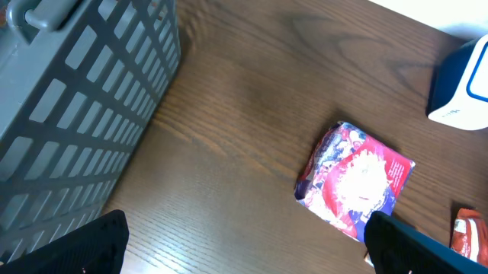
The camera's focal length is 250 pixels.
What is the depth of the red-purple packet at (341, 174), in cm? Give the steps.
Actual span ≈ 12.3 cm
Endpoints: (311, 156), (393, 206)
Span in pixels = √((393 - 311)² + (206 - 156)²) = 96 px
Distance = focal length × actual span / span in pixels = 250 × 12.3 / 96 = 32.0 cm
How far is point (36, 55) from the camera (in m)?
0.13
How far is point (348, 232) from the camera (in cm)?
32.7
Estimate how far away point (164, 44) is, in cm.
26.7
